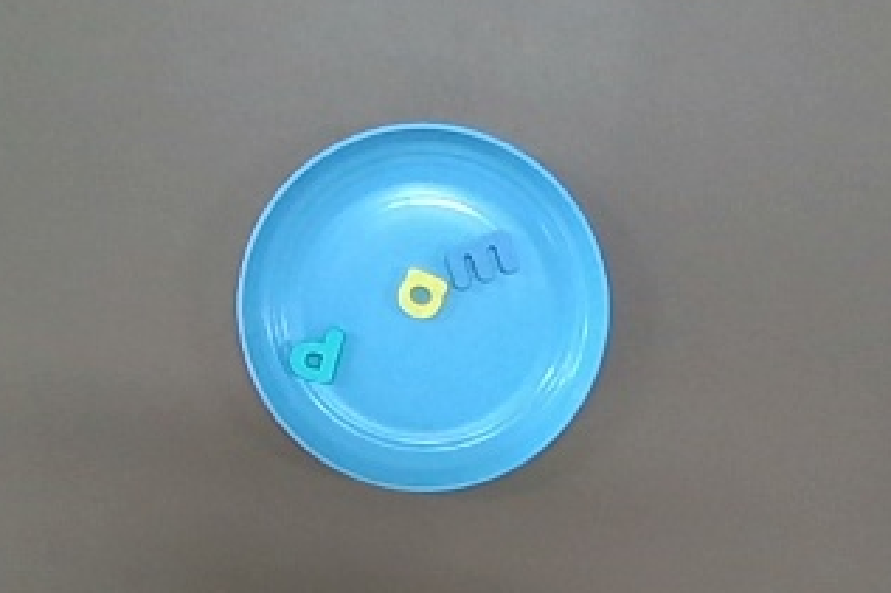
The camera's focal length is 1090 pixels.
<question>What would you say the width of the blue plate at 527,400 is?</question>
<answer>19.9 centimetres</answer>
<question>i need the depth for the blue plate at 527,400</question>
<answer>60.2 centimetres</answer>
